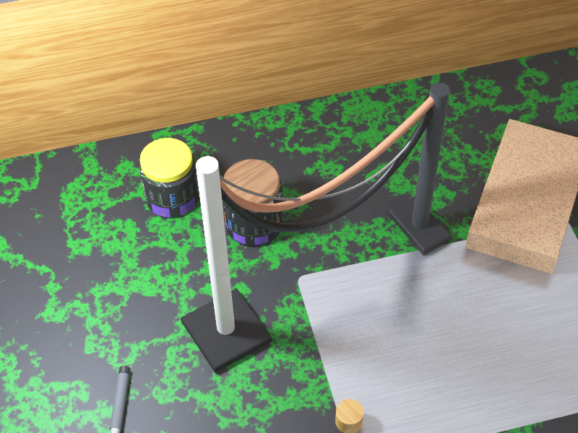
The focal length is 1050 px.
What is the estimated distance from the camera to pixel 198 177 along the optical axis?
1.21 m

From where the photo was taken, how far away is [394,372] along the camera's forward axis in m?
1.46

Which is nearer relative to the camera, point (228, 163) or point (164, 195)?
point (164, 195)

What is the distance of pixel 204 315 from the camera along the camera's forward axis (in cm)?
149.9

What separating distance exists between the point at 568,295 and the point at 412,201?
0.27 meters

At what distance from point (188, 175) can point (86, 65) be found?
0.23m

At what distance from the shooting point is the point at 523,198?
1.58m

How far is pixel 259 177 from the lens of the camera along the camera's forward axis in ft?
5.01

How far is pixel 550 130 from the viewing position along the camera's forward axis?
65.43 inches

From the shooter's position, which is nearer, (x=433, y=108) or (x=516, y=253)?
(x=433, y=108)

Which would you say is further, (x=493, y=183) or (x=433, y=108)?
(x=493, y=183)

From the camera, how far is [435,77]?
70.61 inches

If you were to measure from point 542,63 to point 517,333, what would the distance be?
54.6 centimetres

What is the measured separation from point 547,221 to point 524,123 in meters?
0.20

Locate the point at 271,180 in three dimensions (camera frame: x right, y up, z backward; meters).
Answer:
(-0.026, 0.053, -1.525)

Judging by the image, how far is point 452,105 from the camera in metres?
1.75

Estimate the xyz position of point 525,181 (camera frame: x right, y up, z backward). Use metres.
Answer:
(0.360, 0.053, -1.602)
